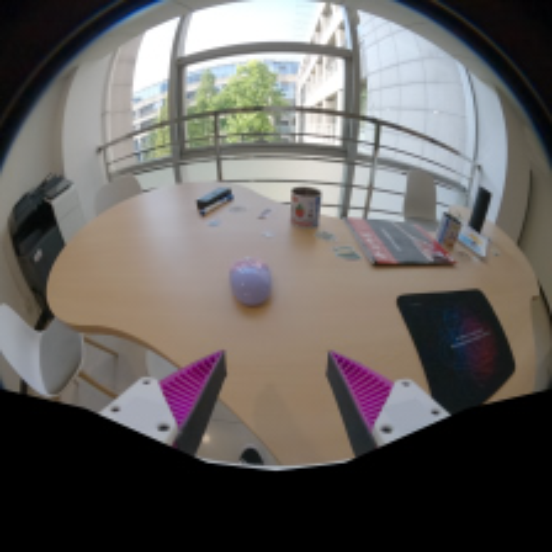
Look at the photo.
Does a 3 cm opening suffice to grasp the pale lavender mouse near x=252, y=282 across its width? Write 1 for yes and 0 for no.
0
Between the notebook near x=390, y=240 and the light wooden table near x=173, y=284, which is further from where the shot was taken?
Seen from the camera, of the light wooden table near x=173, y=284 and the notebook near x=390, y=240 the further one is the notebook.
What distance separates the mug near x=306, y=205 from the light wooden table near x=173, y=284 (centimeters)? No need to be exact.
Measured point to point, the mug near x=306, y=205 and the light wooden table near x=173, y=284 are 33 cm apart.
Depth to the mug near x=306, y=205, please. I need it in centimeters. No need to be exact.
The estimated depth of the mug near x=306, y=205 from the camera is 47 cm.
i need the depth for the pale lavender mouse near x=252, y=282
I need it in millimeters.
The pale lavender mouse near x=252, y=282 lies at roughly 312 mm from the camera.
